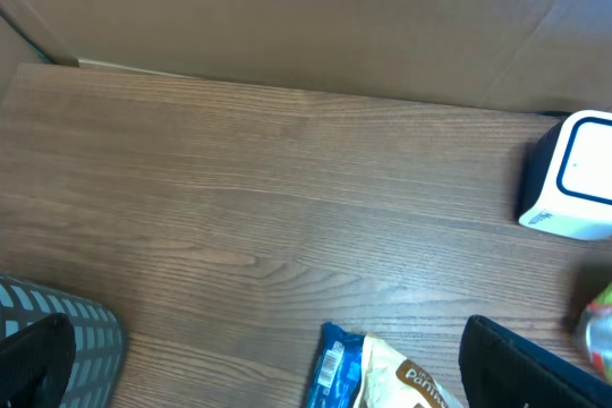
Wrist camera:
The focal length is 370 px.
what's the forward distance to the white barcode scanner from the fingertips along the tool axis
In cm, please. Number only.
29

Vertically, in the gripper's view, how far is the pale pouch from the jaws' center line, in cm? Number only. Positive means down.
+27

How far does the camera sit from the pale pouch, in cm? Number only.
38

